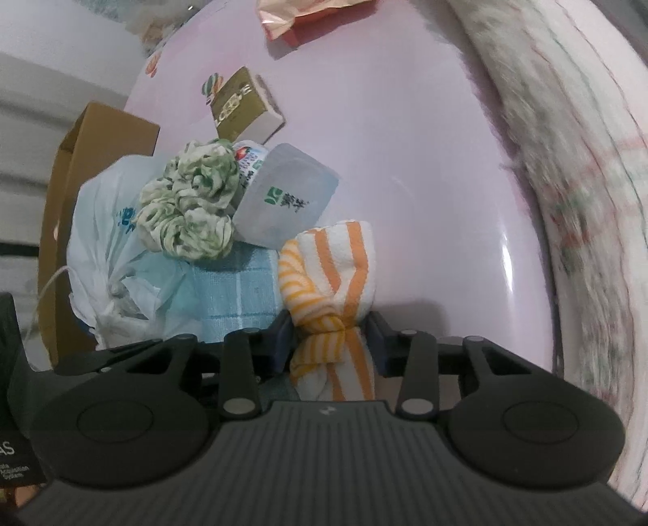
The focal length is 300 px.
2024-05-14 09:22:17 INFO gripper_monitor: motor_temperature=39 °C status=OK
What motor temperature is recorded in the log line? 39 °C
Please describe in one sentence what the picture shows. A black gripper holds a knotted orange-and-white striped cloth over a glossy pale pink surface, beside a light blue cloth, a ruffled green-and-white item, a translucent plastic container, a plastic bag and boxes.
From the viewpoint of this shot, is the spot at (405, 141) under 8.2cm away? Nope.
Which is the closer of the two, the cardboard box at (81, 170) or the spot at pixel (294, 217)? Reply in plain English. The spot at pixel (294, 217) is closer.
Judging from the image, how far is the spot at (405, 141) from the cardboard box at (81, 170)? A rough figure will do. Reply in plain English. roughly 36cm
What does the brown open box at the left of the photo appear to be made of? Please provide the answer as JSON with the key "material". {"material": "cardboard"}
